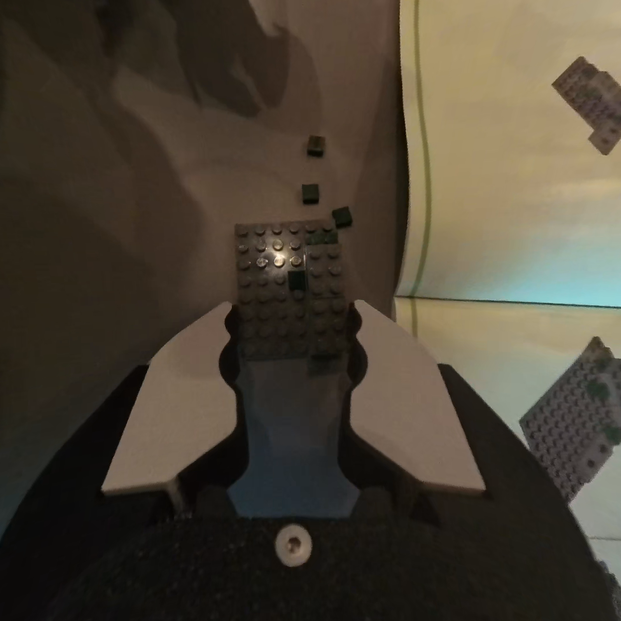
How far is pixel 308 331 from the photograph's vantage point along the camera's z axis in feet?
0.470

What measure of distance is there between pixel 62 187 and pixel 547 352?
241mm

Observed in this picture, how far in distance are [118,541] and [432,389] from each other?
7.6cm

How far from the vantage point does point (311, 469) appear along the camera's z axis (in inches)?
5.35

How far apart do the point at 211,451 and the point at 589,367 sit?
167mm

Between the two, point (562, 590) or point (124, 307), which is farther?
point (124, 307)

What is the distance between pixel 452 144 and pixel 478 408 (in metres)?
0.120

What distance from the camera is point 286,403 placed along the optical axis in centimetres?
14.0

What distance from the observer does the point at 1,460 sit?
12.8 centimetres

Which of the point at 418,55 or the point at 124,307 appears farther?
the point at 418,55

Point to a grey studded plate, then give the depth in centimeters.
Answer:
(272,275), 14.7 centimeters

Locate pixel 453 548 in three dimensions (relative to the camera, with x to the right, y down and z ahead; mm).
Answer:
(22, 37, 48)

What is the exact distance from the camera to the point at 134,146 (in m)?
0.156

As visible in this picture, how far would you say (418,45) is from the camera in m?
0.169

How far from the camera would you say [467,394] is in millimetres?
84

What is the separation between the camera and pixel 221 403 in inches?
3.02

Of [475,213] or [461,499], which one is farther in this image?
[475,213]

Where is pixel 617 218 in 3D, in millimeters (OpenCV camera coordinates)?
(126, -37, 139)
